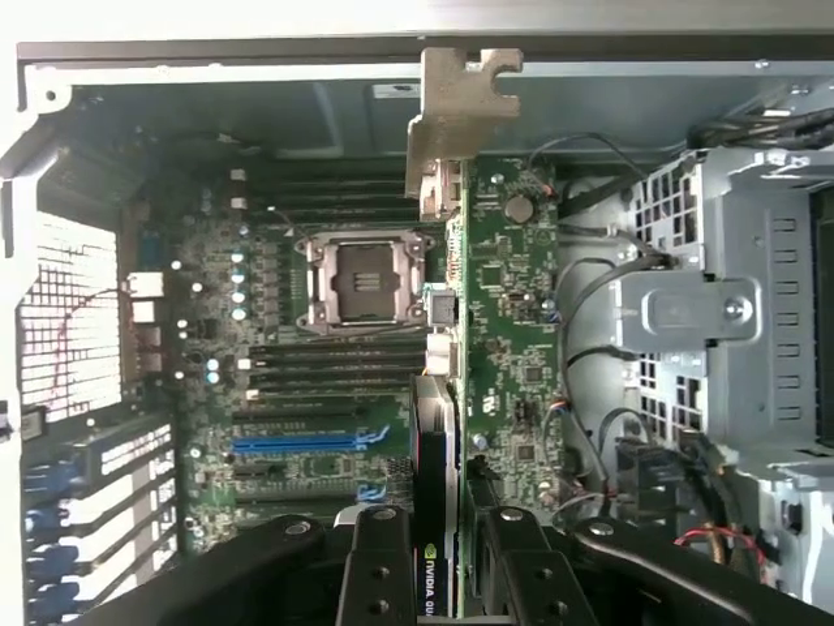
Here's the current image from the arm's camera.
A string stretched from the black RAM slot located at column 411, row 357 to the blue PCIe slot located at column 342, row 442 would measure 8.0cm.
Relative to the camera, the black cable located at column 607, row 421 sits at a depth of 36.7cm.
